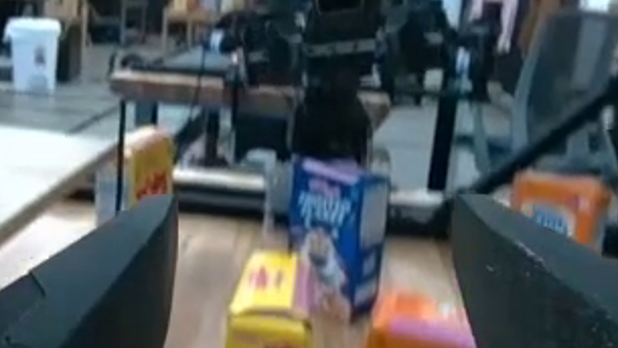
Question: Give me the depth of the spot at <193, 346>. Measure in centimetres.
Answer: about 51.0 cm

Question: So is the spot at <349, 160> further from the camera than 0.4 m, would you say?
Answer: yes

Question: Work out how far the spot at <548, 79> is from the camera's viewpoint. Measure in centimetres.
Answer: about 242.8 cm

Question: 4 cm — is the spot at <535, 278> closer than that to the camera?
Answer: no

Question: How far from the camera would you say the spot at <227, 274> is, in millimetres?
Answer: about 638 mm

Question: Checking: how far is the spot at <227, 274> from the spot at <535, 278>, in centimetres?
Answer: about 57.0 cm

